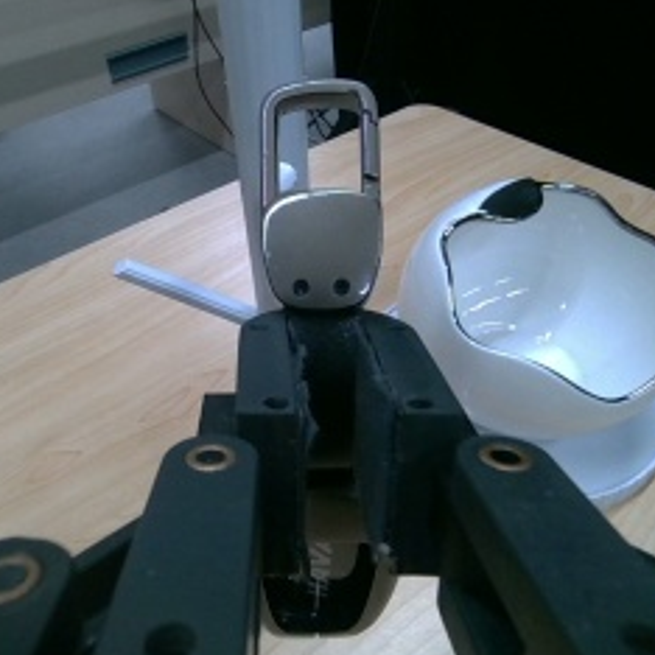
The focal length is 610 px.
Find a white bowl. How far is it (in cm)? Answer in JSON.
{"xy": [541, 298], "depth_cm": 34.7}
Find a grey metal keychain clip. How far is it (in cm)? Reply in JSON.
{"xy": [323, 222], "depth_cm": 10.5}
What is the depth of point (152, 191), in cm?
174.8
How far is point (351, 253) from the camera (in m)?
0.11
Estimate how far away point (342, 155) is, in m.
0.58
